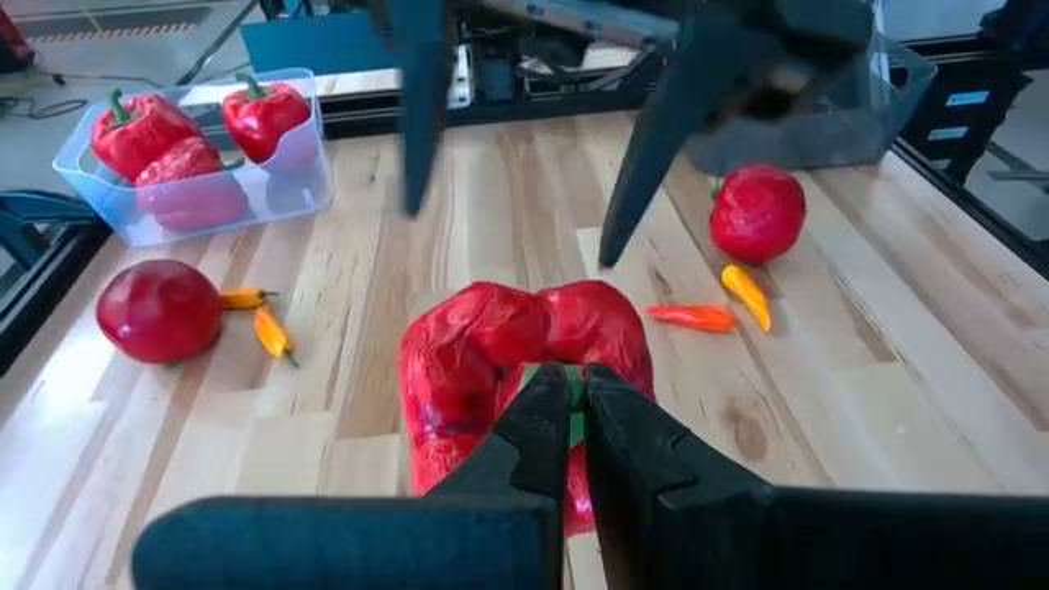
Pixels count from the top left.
the red tomato at (x=759, y=205) est. width: 0.059m
the red tomato at (x=759, y=205) range from camera: 0.362m
the small red pepper at (x=143, y=125) distance to camera: 0.446m
